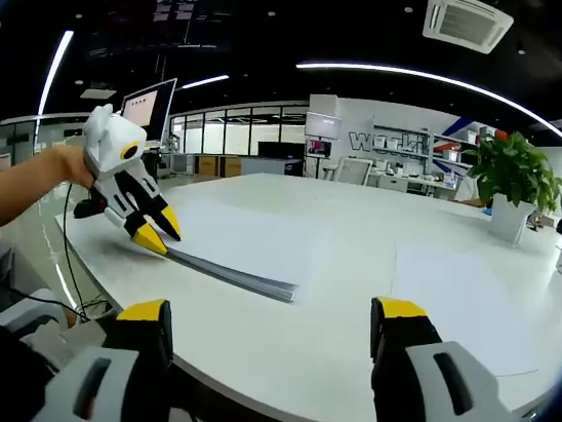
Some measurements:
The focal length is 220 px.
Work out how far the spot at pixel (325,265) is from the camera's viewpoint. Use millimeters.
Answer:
About 281 mm.
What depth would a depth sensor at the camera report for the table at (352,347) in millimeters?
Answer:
About 144 mm.
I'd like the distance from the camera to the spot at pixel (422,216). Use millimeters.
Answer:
About 592 mm.
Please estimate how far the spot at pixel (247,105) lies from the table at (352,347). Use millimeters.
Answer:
About 6092 mm.
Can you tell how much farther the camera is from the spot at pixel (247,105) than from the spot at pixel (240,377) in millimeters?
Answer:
About 5251 mm.
